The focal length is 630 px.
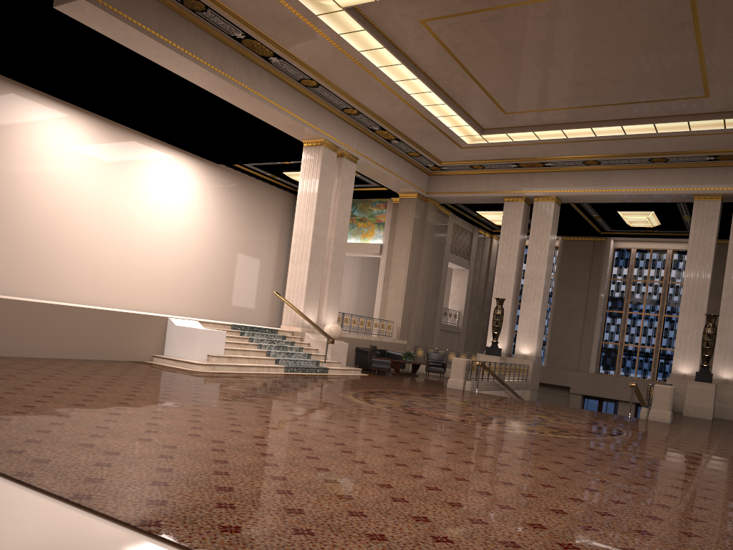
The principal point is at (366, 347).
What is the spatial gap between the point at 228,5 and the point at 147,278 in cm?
957

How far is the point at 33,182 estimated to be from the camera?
16.5m

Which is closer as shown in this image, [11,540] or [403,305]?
[11,540]

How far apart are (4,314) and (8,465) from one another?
25.1 feet

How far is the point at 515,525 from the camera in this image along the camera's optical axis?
402cm

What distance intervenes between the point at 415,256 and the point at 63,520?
2040 cm

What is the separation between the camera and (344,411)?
28.9ft

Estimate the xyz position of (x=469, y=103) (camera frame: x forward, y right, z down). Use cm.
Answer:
(1648, 268, -637)

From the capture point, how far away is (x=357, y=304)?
30380 millimetres

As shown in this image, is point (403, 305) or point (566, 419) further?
point (403, 305)

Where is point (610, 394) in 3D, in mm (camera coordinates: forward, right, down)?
(25391, 9842, 1884)

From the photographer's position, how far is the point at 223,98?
599 inches

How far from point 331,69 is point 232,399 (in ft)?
32.3

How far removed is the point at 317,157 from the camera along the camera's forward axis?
17624 mm

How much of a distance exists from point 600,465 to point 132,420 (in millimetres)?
4890

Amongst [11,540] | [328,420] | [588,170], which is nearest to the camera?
[11,540]

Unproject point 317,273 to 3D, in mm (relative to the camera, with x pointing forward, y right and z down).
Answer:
(17994, -1399, -2117)

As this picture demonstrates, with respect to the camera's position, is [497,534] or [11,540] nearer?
[11,540]

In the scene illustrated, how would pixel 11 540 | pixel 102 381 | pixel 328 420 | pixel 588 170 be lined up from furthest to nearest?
pixel 588 170, pixel 102 381, pixel 328 420, pixel 11 540

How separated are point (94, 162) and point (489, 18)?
38.2 feet

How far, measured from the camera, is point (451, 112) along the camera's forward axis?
16.9 metres

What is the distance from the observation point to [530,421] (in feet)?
34.9

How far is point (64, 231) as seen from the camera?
17361 mm
